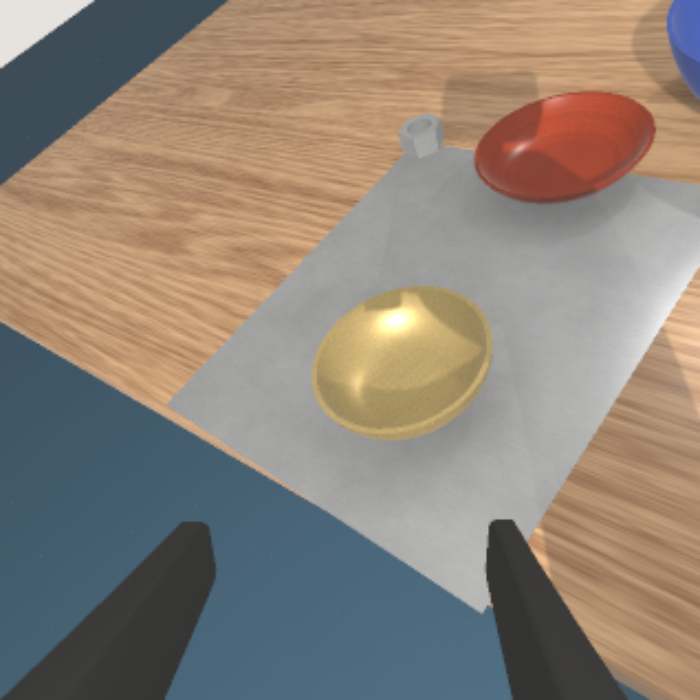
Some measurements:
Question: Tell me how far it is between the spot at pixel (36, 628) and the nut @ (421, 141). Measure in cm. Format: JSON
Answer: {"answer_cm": 123.4}

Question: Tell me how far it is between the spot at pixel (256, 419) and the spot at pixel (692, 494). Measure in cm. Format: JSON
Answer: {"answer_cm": 25.2}

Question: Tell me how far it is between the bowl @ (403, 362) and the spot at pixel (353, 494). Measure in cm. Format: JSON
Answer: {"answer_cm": 9.0}

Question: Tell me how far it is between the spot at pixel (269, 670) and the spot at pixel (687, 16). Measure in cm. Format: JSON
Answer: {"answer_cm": 100.8}

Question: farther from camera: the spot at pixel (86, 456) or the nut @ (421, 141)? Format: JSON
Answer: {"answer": "spot at pixel (86, 456)"}

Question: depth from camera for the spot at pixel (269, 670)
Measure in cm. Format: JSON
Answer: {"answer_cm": 87.2}

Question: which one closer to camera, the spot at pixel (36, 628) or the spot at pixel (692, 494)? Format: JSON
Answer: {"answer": "spot at pixel (692, 494)"}

